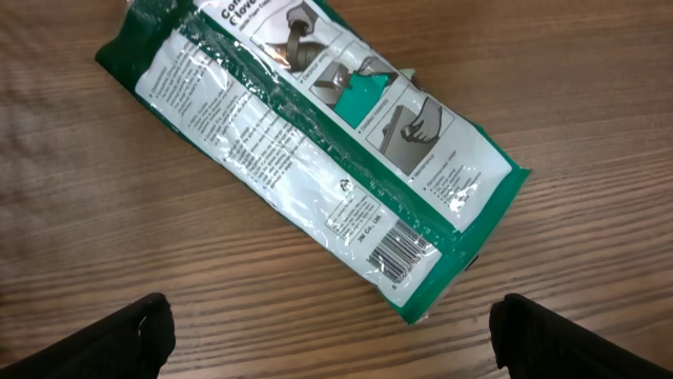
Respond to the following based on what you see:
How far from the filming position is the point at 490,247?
277 mm

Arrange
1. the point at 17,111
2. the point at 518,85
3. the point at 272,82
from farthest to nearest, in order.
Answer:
the point at 518,85, the point at 17,111, the point at 272,82

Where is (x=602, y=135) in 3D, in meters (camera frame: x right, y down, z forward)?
(0.233, -0.049, 0.298)

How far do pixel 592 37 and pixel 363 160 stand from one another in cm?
25.5

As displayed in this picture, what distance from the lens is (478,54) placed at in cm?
28.5

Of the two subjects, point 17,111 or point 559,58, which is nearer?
point 17,111

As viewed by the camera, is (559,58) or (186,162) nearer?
(186,162)

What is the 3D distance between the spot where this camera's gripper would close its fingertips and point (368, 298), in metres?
0.174

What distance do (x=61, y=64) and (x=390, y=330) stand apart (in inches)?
12.14

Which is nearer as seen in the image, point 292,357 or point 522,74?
point 292,357

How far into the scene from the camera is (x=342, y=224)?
22.7cm

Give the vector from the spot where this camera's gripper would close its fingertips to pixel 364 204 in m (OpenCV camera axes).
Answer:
(0.018, -0.024, 0.131)

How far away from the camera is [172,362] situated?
239 mm

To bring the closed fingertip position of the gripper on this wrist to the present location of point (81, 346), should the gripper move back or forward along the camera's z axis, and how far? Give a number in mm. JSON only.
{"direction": "back", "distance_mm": 31}

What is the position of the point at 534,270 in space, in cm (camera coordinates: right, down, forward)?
(16.4, 6.6, 28.1)

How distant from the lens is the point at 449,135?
0.227 metres

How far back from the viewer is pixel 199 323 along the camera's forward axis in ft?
0.796

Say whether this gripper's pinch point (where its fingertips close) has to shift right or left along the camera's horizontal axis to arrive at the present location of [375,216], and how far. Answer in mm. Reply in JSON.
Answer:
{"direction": "right", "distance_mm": 26}

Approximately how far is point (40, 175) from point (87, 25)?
0.112m

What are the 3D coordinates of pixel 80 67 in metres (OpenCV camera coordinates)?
(-0.184, -0.088, 0.241)

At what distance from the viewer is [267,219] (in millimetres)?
253

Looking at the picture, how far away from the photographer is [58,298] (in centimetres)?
23.1

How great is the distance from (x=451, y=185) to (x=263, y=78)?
14.2cm

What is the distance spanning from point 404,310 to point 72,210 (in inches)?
9.56

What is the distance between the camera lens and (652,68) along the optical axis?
1.013 ft

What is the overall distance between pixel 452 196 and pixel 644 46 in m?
0.254

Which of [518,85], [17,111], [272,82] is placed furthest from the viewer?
[518,85]
